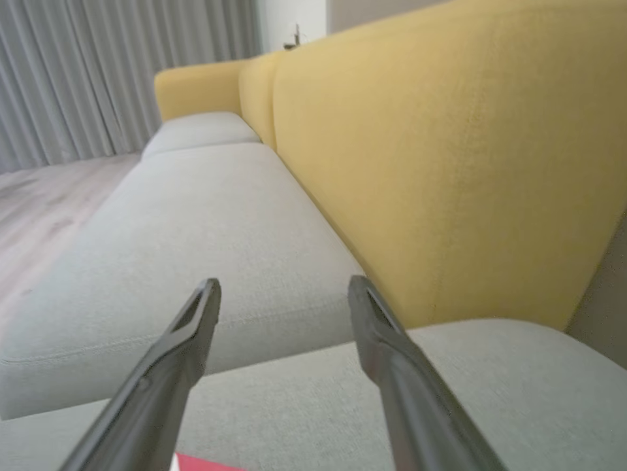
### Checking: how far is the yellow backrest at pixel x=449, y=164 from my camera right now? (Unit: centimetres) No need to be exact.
39 cm

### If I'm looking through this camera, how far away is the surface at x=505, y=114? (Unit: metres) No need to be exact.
0.36 m

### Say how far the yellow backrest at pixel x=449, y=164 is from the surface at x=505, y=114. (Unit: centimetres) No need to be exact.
7 cm

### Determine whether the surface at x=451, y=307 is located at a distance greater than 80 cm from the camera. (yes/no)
no

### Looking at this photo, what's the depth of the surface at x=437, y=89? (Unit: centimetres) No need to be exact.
39 cm

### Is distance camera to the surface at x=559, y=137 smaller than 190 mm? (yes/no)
no

